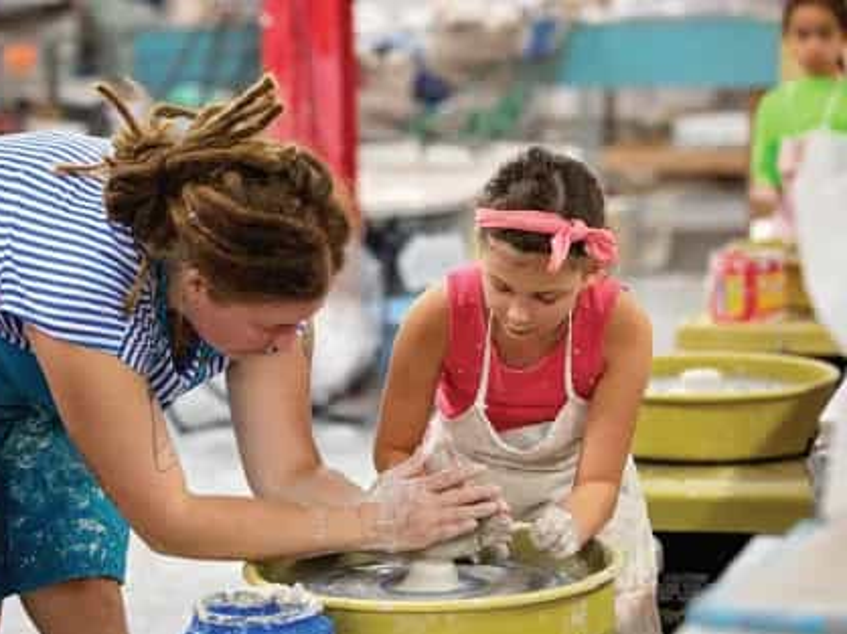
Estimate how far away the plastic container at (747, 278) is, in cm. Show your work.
Opposite edges: (747, 243), (747, 321)
Actual size ≈ 13.6 cm
Size in pixels = 321 - 243 = 78 px
Focal length ≈ 2690 px
Distance = focal length * actual size / size in pixels = 2690 * 13.6 / 78 = 469.0 cm
